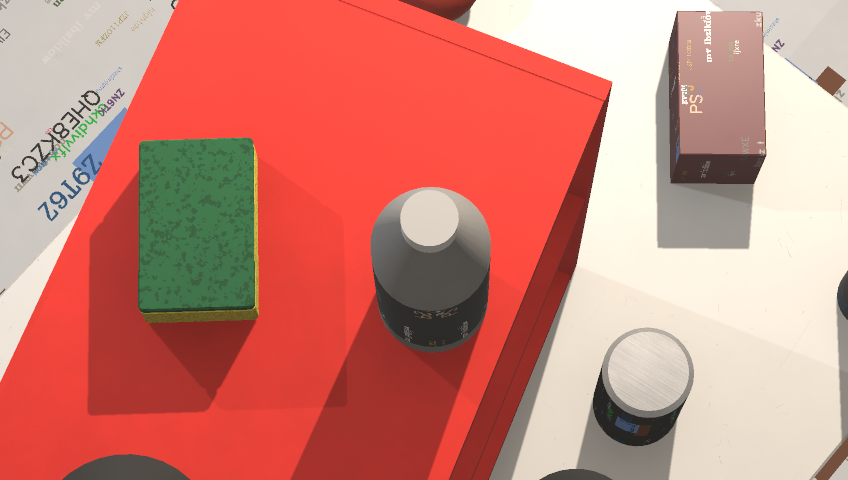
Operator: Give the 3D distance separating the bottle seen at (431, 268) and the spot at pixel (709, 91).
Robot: 0.60 meters
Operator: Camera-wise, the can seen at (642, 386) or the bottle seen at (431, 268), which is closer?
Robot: the bottle
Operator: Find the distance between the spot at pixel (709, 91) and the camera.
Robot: 1.73 meters
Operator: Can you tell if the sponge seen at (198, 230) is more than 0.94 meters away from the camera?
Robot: yes
